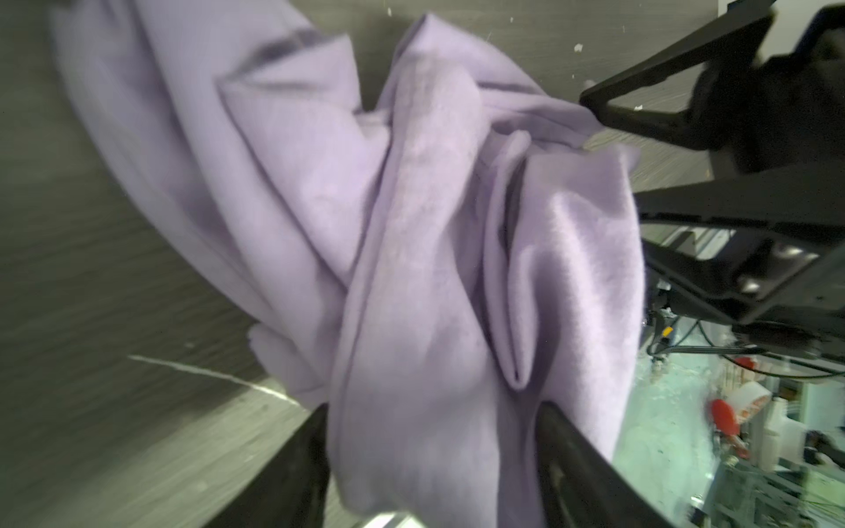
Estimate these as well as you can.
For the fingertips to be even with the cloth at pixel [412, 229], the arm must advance 1.7 centimeters.
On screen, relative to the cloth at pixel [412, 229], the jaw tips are lower.
